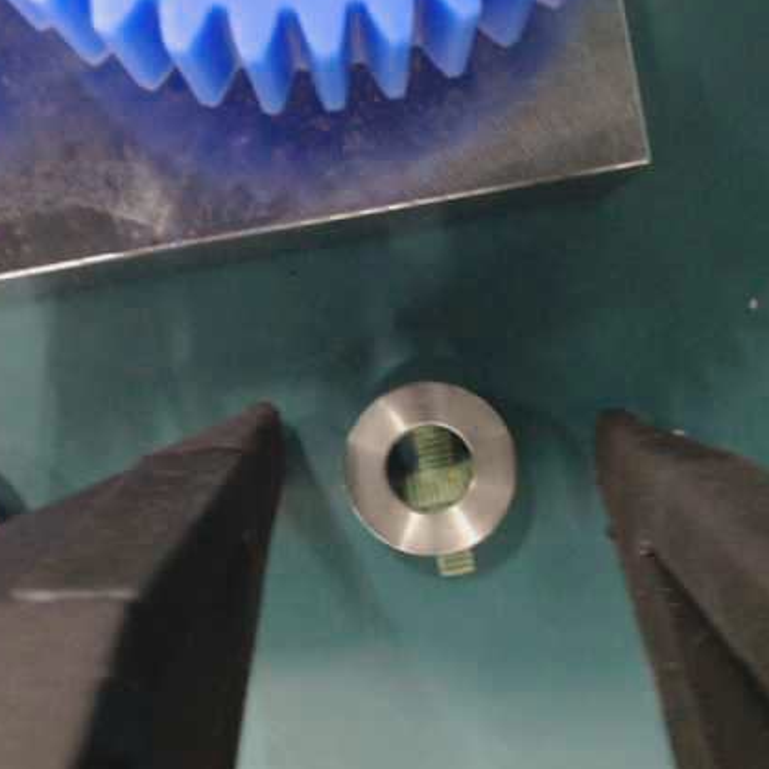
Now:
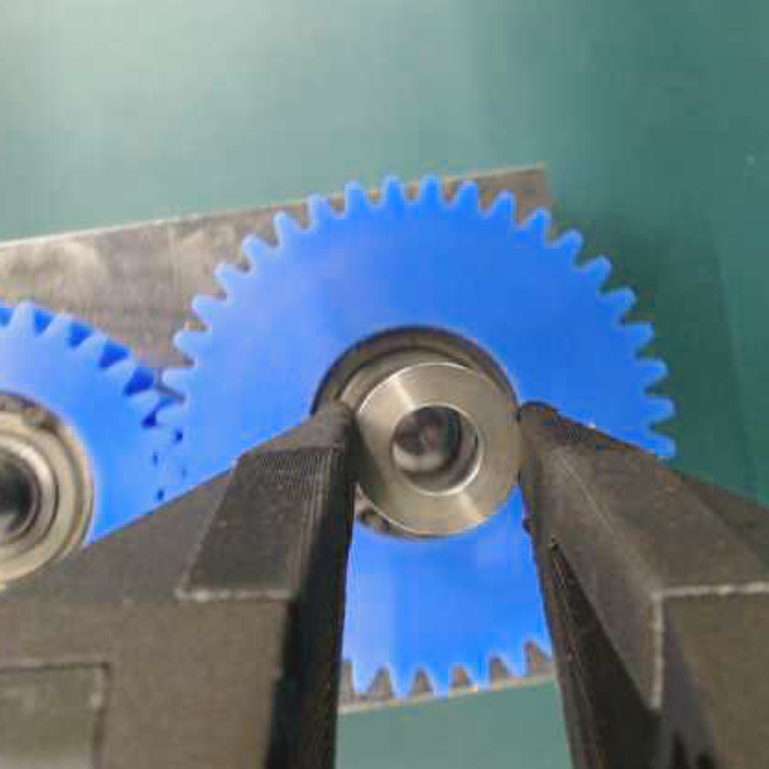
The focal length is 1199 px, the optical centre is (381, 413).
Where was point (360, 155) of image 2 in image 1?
out of view
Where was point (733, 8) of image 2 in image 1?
out of view
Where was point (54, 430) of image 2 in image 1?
out of view
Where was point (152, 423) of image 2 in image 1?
out of view
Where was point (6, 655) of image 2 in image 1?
on the gripper
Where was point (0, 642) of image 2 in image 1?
on the gripper
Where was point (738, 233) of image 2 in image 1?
out of view
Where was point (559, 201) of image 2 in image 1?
out of view
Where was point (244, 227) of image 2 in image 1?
out of view
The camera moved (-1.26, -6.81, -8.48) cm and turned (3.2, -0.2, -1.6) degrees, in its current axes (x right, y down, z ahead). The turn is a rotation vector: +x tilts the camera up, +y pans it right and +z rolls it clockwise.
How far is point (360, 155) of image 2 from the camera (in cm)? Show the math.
Same point in image 1: out of view, so can't triangulate
Depth ≈ 25.7 cm
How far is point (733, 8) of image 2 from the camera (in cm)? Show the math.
Same point in image 1: out of view, so can't triangulate
Depth ≈ 26.0 cm
